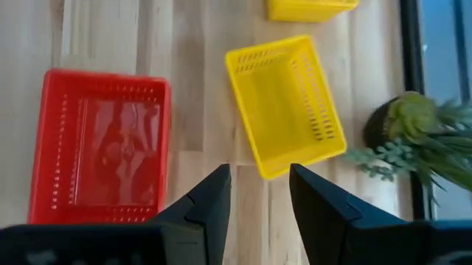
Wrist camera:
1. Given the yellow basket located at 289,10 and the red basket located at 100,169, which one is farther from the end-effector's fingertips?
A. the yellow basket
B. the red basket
A
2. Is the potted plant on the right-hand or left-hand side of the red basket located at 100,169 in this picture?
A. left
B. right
B
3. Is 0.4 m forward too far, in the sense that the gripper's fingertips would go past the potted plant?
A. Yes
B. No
A
